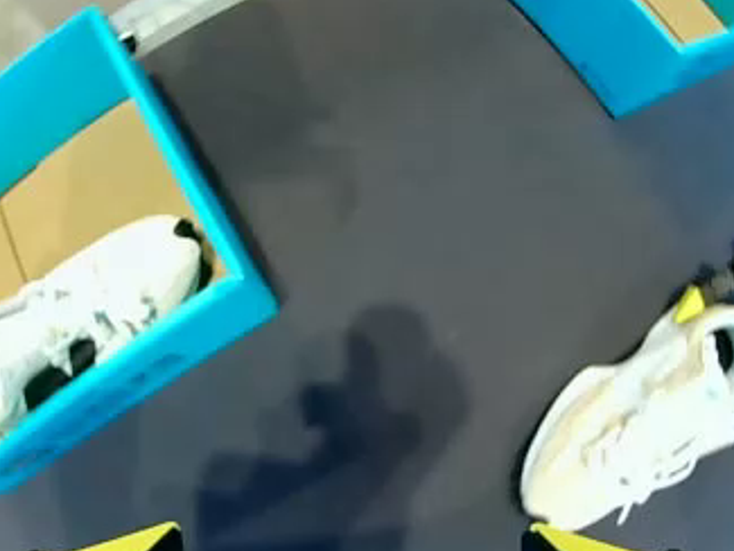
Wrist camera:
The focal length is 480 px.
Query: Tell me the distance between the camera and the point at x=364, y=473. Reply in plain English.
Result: The camera is separated from the point at x=364, y=473 by 38.6 cm.
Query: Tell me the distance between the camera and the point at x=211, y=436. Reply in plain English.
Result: The camera is separated from the point at x=211, y=436 by 38.7 cm.
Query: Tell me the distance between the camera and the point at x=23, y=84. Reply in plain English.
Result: The camera is separated from the point at x=23, y=84 by 32.8 cm.
